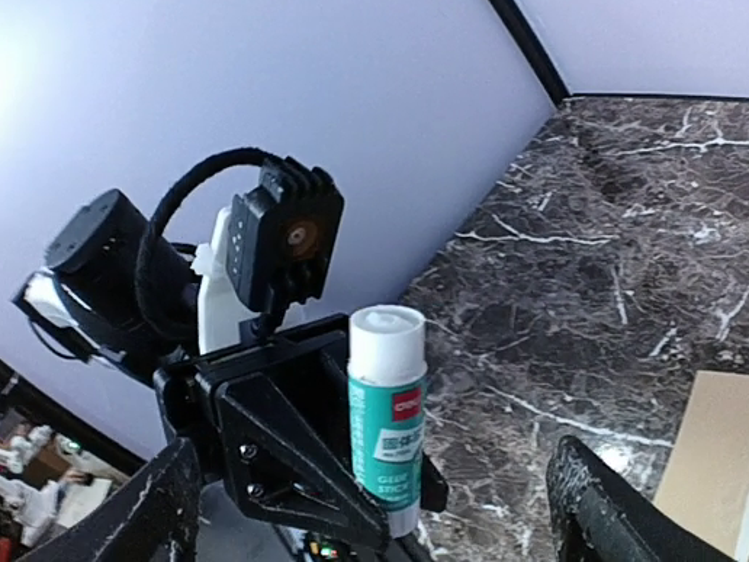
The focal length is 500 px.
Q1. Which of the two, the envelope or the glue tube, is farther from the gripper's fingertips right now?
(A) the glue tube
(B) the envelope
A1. B

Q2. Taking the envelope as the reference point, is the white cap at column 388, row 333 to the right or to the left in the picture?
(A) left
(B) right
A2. A

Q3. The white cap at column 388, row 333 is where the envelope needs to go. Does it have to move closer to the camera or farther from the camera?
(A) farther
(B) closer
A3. B

